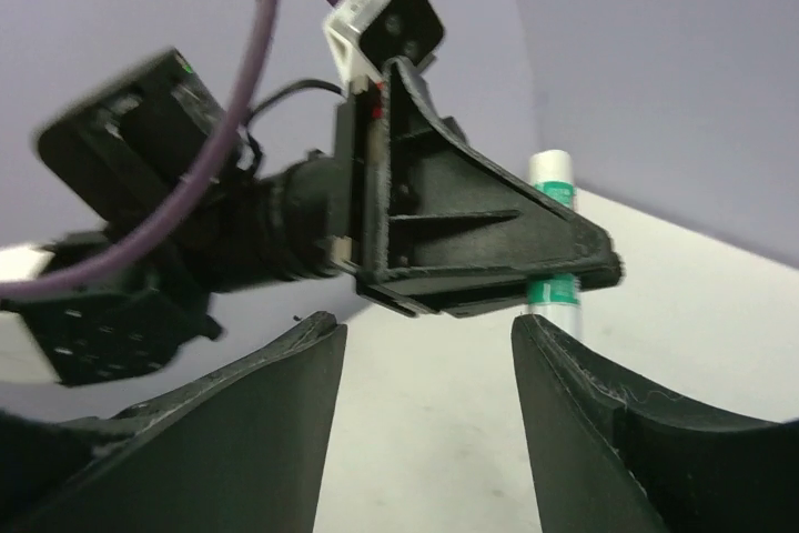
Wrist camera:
1. Does the end effector need a leftward or rightward shift to align with the glue stick @ (555, 291)?
right
2. How much farther forward along the gripper's axis is the glue stick @ (555, 291) than the fingertips (cm)? Number only.
2.0
